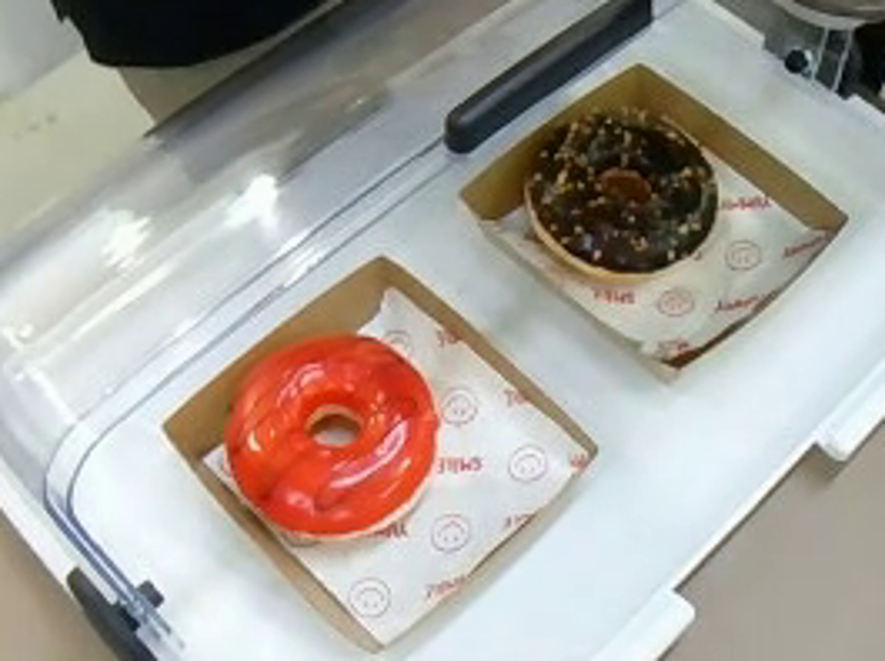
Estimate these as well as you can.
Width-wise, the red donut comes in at 9 cm.
